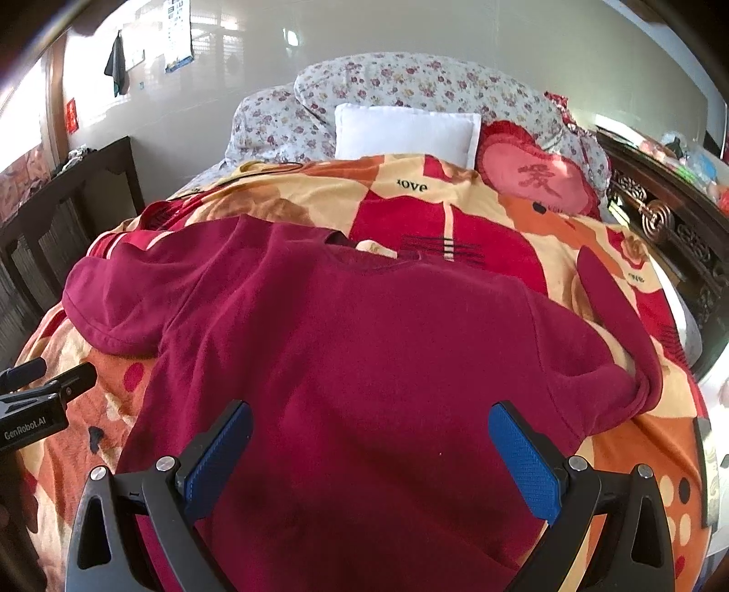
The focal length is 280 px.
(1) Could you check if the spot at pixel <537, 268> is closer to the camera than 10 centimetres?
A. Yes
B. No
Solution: B.
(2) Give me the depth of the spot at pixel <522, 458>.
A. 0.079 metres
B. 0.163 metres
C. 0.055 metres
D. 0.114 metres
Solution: A.
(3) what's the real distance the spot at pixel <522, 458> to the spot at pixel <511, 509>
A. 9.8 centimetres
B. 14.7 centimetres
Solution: A.
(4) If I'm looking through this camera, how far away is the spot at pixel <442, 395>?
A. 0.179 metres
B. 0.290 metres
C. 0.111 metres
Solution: A.
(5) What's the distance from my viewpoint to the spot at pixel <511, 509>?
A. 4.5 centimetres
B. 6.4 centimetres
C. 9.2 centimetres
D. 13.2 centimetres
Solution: D.
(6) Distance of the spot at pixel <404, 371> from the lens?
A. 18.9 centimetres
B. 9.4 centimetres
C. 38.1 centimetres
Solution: A.
